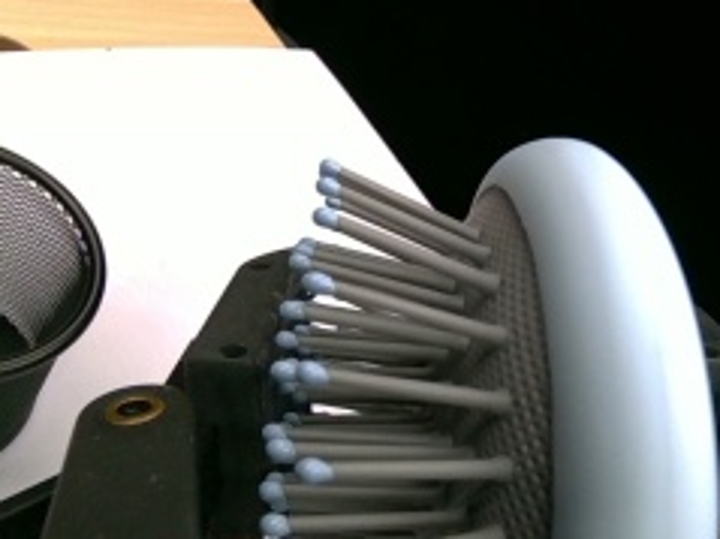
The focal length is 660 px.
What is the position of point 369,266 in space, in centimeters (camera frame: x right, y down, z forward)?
(0.1, 0.0, 9.0)

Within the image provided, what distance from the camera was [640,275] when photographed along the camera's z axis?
7.0 centimetres

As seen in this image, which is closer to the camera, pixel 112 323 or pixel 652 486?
pixel 652 486

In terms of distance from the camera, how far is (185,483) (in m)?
0.06

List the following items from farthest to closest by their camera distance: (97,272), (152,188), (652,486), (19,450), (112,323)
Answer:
(152,188)
(112,323)
(19,450)
(97,272)
(652,486)

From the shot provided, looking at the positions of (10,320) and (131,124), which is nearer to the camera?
(10,320)

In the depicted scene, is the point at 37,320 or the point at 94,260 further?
the point at 37,320

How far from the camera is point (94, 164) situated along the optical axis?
1.239 feet

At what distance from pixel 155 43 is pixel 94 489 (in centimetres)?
48.7

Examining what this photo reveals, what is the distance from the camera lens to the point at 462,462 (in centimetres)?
7.6

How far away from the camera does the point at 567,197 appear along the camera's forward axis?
80 millimetres

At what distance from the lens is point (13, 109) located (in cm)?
36.7

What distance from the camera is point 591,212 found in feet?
0.25

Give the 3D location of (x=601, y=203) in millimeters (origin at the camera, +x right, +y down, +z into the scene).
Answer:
(29, -8, 77)

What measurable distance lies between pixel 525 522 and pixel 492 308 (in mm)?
28

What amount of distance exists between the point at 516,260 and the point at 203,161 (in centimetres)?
36.7

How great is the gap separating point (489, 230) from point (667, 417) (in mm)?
38

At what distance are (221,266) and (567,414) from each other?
33.5 cm

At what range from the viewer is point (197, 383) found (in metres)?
0.08

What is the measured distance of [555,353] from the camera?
0.233 feet

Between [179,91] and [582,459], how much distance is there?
43.1 cm

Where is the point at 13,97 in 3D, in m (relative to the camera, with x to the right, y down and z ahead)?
(-0.188, -0.093, 0.372)

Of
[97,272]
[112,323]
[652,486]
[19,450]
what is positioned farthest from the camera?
[112,323]
